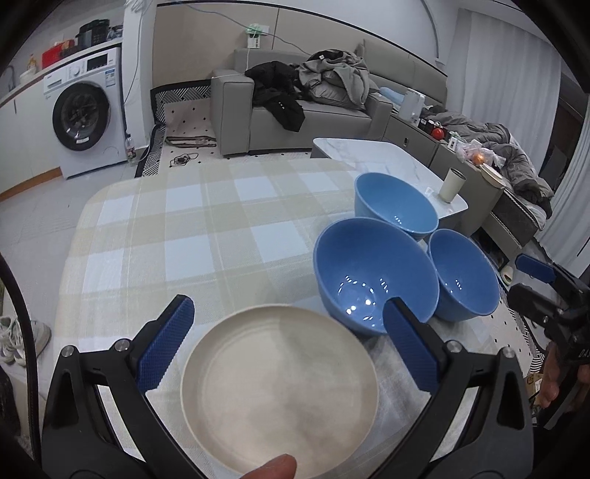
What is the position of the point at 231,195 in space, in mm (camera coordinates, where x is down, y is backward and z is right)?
(-101, -533, -136)

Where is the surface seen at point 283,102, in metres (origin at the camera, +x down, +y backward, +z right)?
(-1.119, -1.647, -0.031)

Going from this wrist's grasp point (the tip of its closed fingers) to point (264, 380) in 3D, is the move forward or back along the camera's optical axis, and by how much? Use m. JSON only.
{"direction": "forward", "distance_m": 0.123}

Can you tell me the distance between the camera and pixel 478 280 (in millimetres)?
340

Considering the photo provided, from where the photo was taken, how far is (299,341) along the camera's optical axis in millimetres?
285

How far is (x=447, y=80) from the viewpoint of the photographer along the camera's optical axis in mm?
2496

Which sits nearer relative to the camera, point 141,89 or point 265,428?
point 265,428

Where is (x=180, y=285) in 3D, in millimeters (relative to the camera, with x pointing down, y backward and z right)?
(82, -345, -180)

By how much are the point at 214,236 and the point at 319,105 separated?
6.929ft

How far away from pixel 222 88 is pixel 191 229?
151.4cm

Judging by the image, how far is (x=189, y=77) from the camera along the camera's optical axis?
6.273 feet

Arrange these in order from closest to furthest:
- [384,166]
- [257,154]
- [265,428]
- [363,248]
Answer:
[265,428] → [363,248] → [384,166] → [257,154]

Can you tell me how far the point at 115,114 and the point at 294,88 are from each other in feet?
5.719

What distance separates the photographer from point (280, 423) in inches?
8.69

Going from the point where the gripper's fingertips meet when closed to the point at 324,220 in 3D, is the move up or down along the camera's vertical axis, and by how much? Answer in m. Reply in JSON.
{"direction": "up", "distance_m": 0.071}

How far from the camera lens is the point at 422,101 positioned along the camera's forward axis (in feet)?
4.763

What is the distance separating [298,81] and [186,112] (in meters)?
1.387

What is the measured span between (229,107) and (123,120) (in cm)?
98.2

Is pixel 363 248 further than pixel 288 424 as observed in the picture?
Yes

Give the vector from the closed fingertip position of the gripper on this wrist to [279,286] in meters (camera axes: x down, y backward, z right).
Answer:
(0.050, -0.250, -0.012)

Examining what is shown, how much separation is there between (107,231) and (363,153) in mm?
1301

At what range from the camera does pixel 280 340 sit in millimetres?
285

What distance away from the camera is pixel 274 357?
0.273 meters

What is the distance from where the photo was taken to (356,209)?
0.432 metres

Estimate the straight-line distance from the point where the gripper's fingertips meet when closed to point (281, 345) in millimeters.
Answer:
189

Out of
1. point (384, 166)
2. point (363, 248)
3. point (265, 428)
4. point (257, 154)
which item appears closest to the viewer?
point (265, 428)

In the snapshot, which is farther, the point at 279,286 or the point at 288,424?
the point at 279,286
